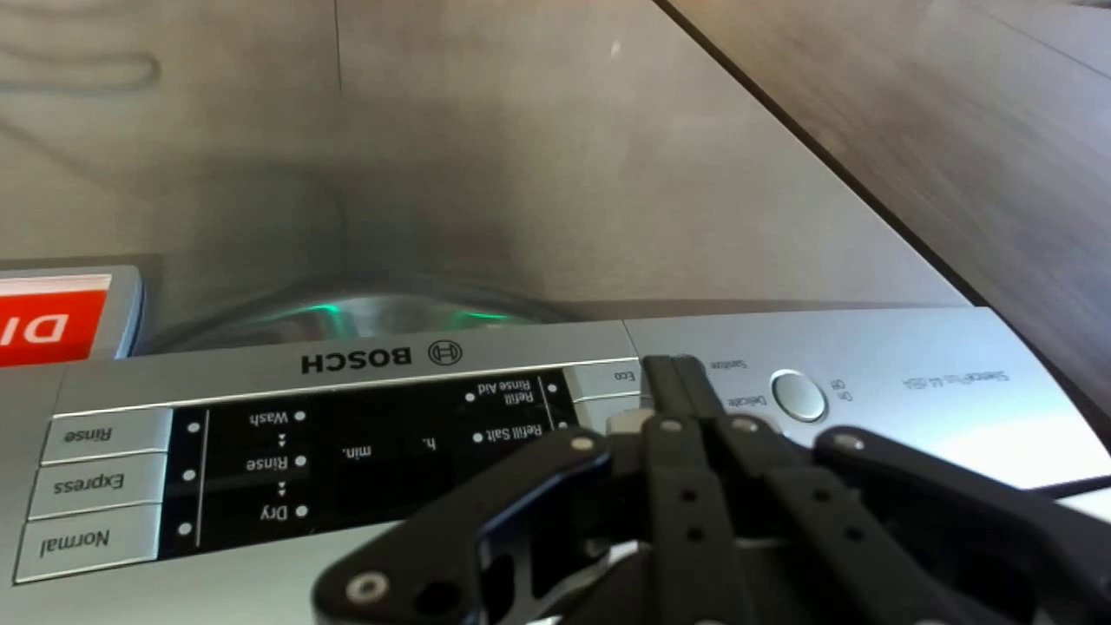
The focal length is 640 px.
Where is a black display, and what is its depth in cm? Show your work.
Location: (295, 465)
Edges: (166, 484), (576, 417)
Apparent size = sqrt((576 - 166)**2 + (484 - 417)**2) = 415 px
Actual size ~ 11.9 cm
Depth = focal length * actual size / apparent size = 640 * 11.9 / 415 = 18.4 cm
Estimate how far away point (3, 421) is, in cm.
17.4
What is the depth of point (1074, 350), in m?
0.314
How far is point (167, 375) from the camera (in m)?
0.194
